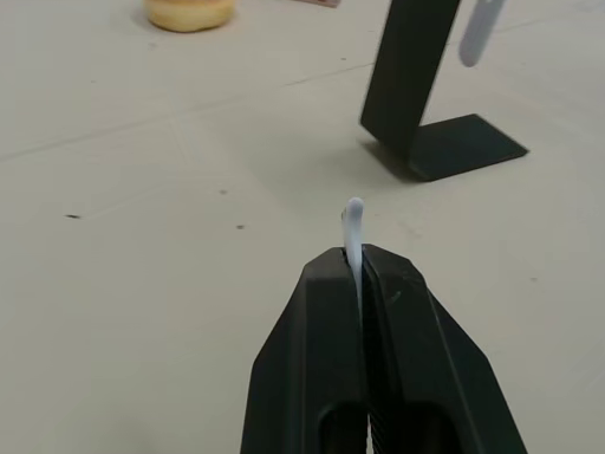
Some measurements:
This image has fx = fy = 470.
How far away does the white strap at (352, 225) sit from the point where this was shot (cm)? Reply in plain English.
From the lens, the white strap at (352, 225) is about 8.8 centimeters away.

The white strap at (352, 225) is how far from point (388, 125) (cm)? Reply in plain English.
The estimated distance from the white strap at (352, 225) to point (388, 125) is 19.3 centimeters.

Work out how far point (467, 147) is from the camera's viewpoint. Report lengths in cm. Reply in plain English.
Looking through the camera, point (467, 147) is about 31.7 centimeters away.

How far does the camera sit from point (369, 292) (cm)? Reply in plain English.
The distance between the camera and point (369, 292) comes out to 7.5 centimeters.

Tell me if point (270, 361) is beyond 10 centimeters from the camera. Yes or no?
no

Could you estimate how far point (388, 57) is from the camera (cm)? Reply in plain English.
Point (388, 57) lies at roughly 25.1 centimeters from the camera.

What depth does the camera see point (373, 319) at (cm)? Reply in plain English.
The distance between the lens and point (373, 319) is 7.1 centimeters.

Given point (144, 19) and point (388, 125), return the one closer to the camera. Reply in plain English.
In this photo, of point (144, 19) and point (388, 125), the one closer to the camera is point (388, 125).

